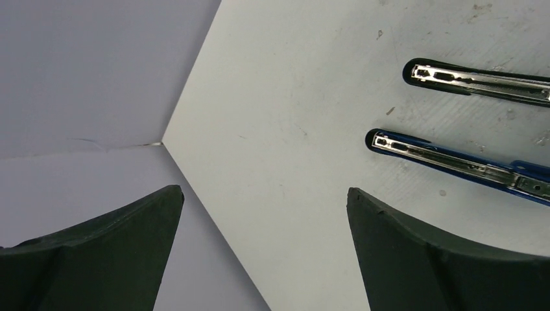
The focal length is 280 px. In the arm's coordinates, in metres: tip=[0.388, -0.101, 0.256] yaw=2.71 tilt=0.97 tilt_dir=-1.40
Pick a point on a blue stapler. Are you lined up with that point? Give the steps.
Blue stapler: pixel (520, 177)
Spot straight below the gripper: (394, 153)
Gap right in the image ≈ 0.109 m
Gap up in the image ≈ -0.012 m
Image right, in the arm's axes = (cos(yaw), sin(yaw)) = (cos(2.71), sin(2.71)) = (-0.908, 0.418)
Image up, in the arm's axes = (-sin(yaw), cos(yaw)) = (-0.418, -0.908)
Move = gap right * image right + gap up * image up = 0.109 * (-0.908, 0.418) + (-0.012) * (-0.418, -0.908) = (-0.094, 0.056) m
Target = tip + move = (0.388, -0.101) + (-0.094, 0.056) = (0.294, -0.045) m
Length of the move = sqrt((-0.094)^2 + 0.056^2) = 0.109 m
Lined up (within 0.02 m)? 0.109 >= 0.02, so no
